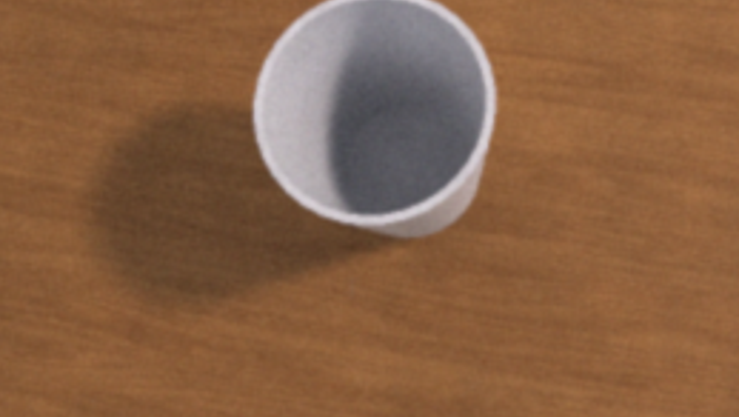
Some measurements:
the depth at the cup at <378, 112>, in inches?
Roughly 20.0 in.

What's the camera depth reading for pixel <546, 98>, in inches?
Roughly 19.8 in.

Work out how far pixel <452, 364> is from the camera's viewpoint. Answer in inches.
Roughly 19.2 in.

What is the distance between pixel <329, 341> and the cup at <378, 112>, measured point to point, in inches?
Roughly 3.9 in.

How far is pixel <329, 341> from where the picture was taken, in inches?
Roughly 19.6 in.

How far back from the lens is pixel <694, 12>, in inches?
Roughly 19.6 in.

